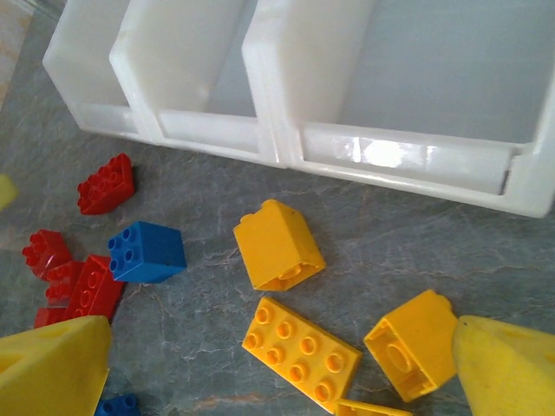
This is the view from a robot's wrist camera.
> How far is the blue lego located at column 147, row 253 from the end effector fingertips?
163 mm
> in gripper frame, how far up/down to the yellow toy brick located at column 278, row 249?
25 mm down
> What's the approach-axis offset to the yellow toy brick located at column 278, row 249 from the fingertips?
80 mm
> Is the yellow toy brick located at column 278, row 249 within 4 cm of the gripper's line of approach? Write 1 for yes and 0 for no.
1
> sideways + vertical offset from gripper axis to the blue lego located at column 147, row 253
90 mm left, then 57 mm down
